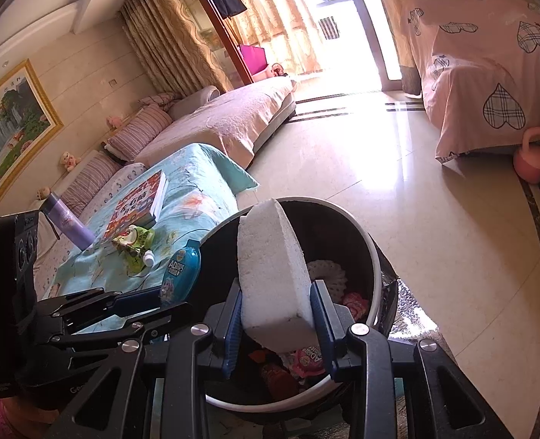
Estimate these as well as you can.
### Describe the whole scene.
A gripper reaches over a round container that has some pink, red and pale items inside. To the left is a surface covered with a light blue patterned cloth with several items on it, and behind it are pink bedding and striped cushions. The floor is pale and shiny, with bright light coming in at the back and a pink patterned cloth hanging on the right.

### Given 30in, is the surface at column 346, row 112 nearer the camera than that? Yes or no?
No.

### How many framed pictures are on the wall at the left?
One

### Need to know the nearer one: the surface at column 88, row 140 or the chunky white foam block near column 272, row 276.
The chunky white foam block near column 272, row 276.

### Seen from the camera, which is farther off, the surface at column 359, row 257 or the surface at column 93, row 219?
The surface at column 93, row 219.

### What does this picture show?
A black gripper holds a white object over a round, dark-lined container with a white rim in a bedroom.

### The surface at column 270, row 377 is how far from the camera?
8.2in.

